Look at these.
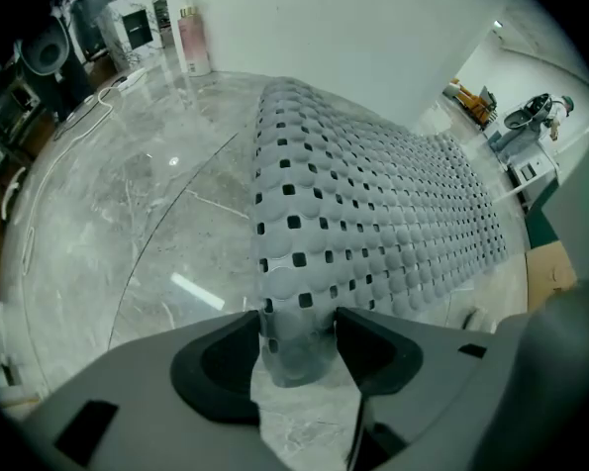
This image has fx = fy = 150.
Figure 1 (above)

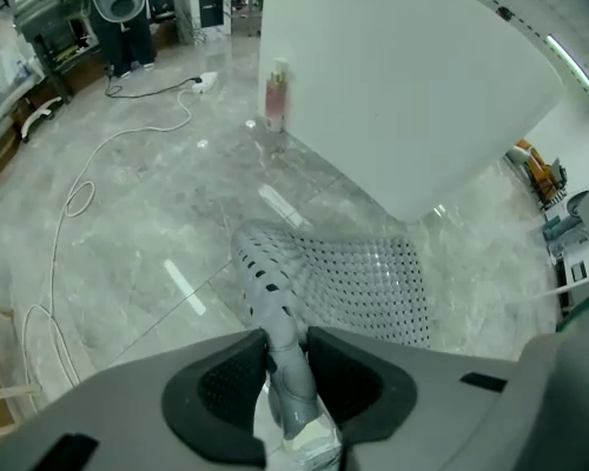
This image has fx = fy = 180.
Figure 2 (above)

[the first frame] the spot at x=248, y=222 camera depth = 6.1in
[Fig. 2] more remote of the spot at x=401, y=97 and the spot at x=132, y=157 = the spot at x=132, y=157
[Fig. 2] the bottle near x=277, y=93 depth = 20.1in
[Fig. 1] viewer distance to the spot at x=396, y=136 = 7.5in
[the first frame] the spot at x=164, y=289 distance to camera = 4.7in
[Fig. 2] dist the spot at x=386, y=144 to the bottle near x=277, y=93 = 15.1in
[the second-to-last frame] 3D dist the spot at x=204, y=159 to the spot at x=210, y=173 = 1.2in
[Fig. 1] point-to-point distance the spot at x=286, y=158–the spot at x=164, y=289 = 6.8in
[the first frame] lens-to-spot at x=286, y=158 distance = 4.3in
